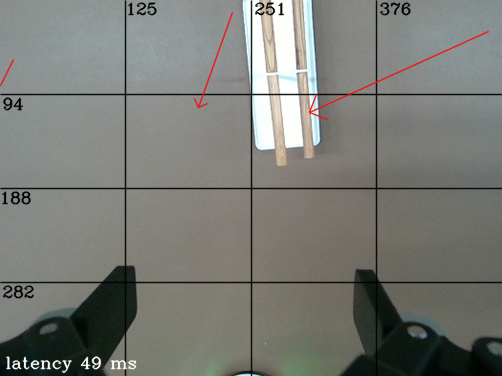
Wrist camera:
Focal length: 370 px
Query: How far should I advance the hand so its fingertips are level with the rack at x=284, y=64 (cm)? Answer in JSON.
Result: {"estimate_cm": 40.7}
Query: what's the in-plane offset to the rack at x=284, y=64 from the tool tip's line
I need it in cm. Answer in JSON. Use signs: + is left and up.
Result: {"left_cm": -3.3, "up_cm": 15.6}
